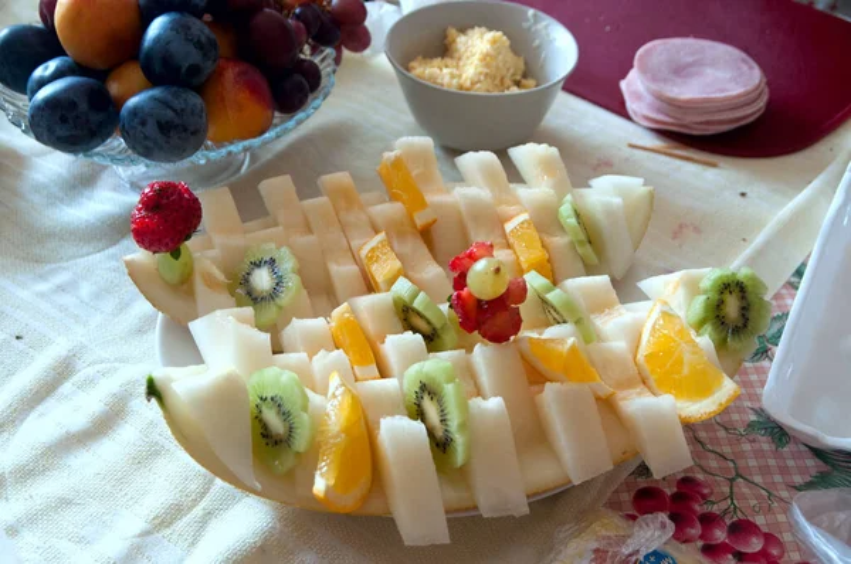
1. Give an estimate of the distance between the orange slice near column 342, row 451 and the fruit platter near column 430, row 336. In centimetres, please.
9.9 cm
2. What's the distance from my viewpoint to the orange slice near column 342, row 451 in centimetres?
51.0 cm
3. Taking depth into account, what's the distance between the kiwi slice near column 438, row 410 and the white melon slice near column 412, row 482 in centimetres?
3.6 cm
